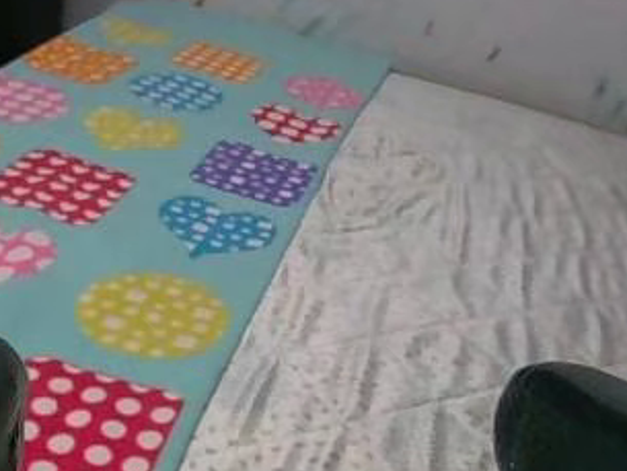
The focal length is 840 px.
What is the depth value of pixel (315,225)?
36.8 inches
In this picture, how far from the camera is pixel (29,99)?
41.1 inches
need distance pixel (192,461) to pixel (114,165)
18.4 inches
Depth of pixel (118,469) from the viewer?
21.4 inches
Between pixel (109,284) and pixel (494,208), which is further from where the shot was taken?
pixel (494,208)
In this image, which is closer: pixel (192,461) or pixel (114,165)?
pixel (192,461)
